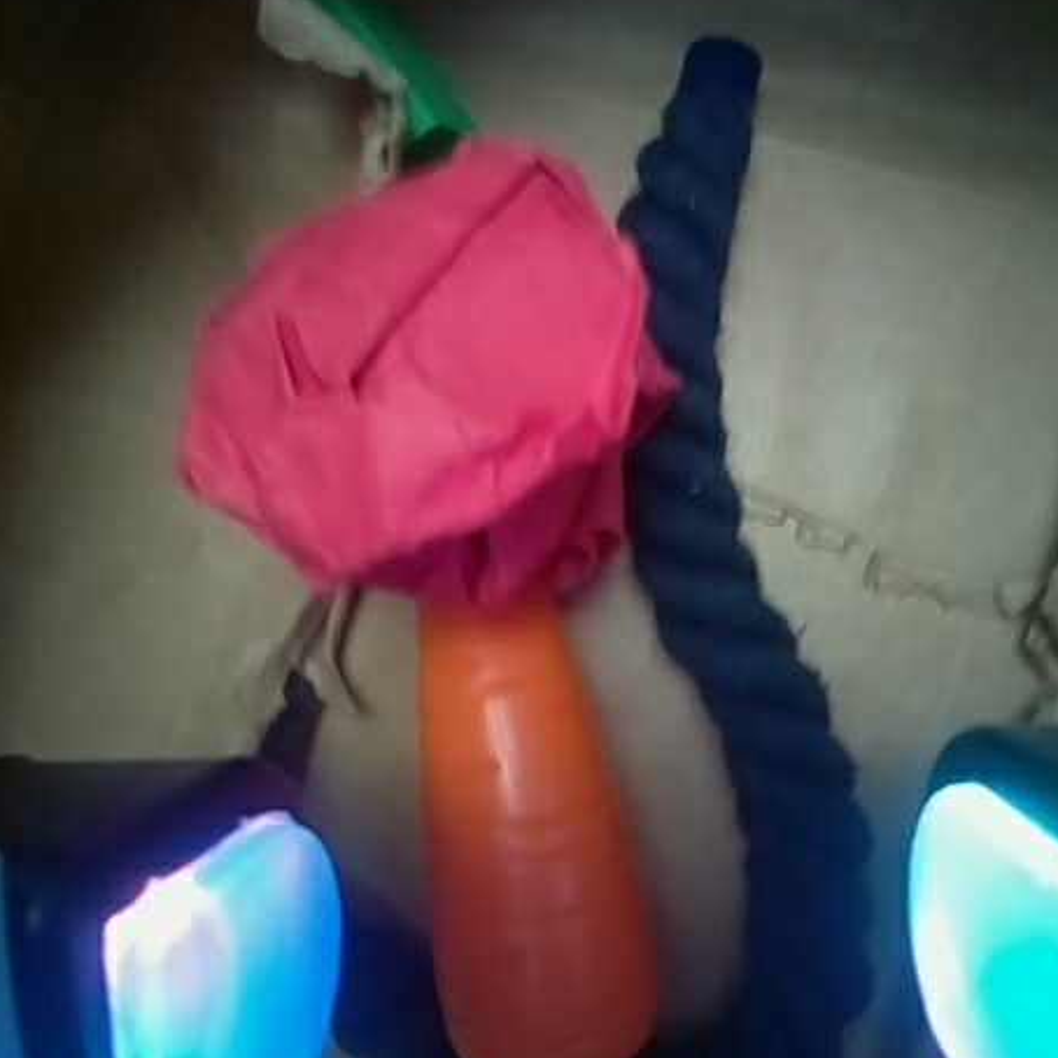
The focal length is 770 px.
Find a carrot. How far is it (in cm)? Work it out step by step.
Position in the image: (539, 921)
Edges: (428, 851), (625, 832)
Span in pixels = sqrt((625 - 428)^2 + (851 - 832)^2) = 198 px
True span ≈ 2.5 cm
Depth = focal length * true span / span in pixels = 770 * 2.5 / 198 = 9.7 cm
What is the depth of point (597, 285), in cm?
6.8
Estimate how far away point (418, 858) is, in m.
0.115
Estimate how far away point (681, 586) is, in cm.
10.3
